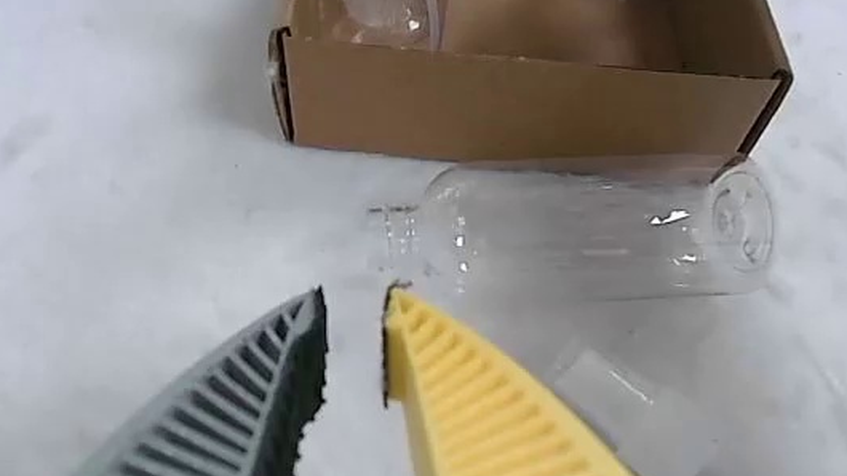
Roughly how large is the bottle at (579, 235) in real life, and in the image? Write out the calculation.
Real size ≈ 12.0 cm
Edges: (385, 245), (772, 226)
Size in the image = √((772 − 385)² + (245 − 226)²) = 387 px
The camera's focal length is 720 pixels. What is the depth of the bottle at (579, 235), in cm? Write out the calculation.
Depth = focal length × real size / size in the image = 720 × 12.0 / 387 = 22.3 cm
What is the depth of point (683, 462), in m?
0.180
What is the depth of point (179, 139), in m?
0.244
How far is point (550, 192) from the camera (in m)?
0.231
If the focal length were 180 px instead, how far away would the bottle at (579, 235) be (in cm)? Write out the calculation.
Depth = focal length × real size / size in the image = 180 × 12.0 / 387 = 5.6 cm
